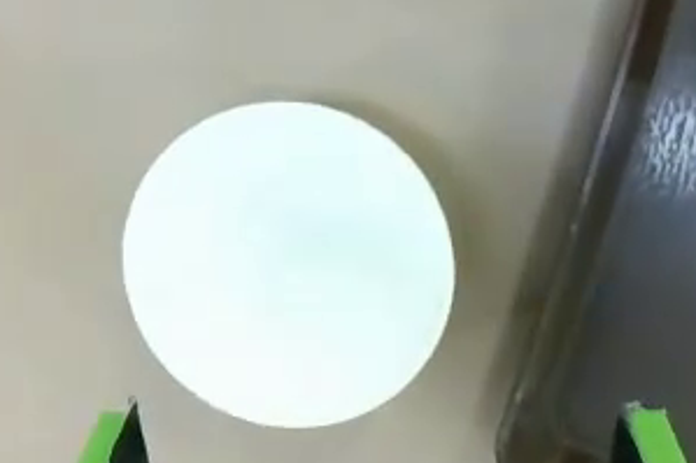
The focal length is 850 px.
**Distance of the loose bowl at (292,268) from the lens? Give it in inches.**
10.8

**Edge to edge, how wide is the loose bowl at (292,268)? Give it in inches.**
4.4

